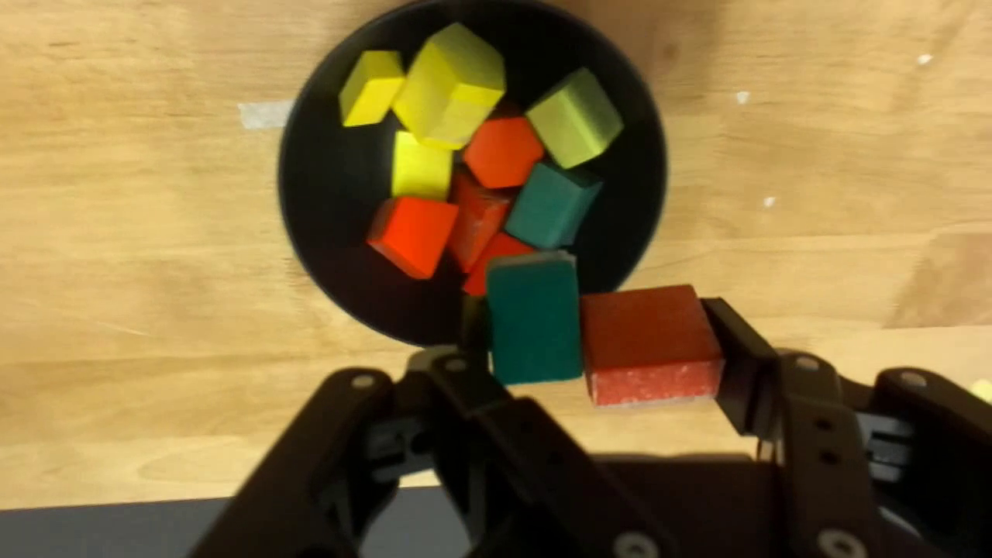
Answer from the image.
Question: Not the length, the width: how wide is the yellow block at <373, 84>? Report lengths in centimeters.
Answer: 2.1

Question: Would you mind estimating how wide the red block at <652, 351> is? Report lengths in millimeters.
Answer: 34

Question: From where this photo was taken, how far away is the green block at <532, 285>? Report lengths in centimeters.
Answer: 15.6

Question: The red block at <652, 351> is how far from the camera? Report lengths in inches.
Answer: 5.8

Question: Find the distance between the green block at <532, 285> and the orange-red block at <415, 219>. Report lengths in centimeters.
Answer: 13.5

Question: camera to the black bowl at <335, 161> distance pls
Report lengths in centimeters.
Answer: 27.5

